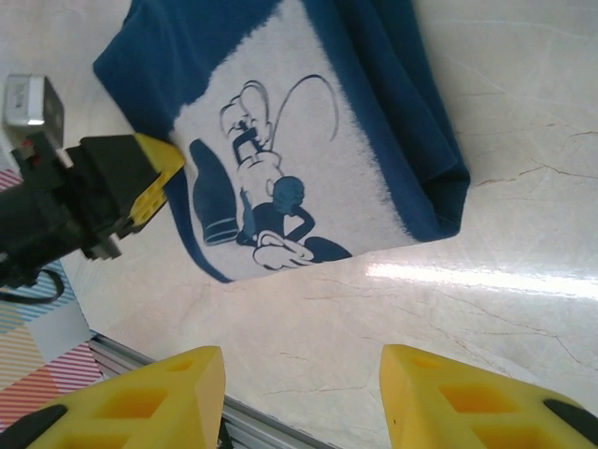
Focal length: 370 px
jaw tip to the shirt at pixel 392,112 distance (millimeters): 131
